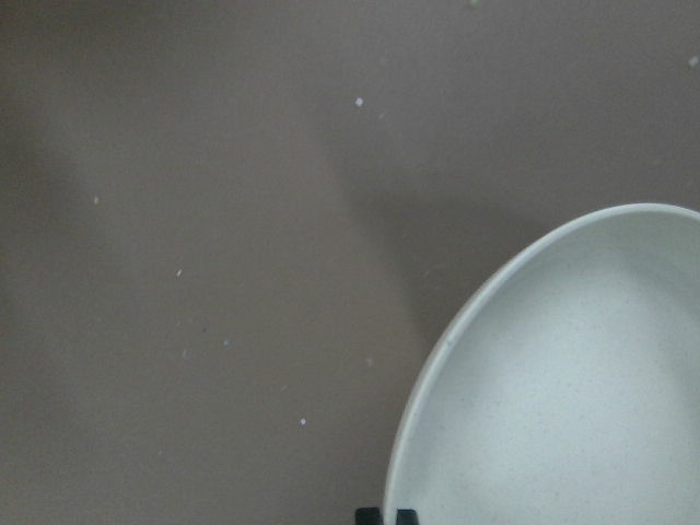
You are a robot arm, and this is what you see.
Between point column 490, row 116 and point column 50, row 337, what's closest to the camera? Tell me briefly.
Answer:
Looks like point column 50, row 337.
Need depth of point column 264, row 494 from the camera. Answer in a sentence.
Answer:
Point column 264, row 494 sits about 0.255 metres away.
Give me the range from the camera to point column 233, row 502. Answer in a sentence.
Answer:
It's roughly 0.252 metres from the lens.
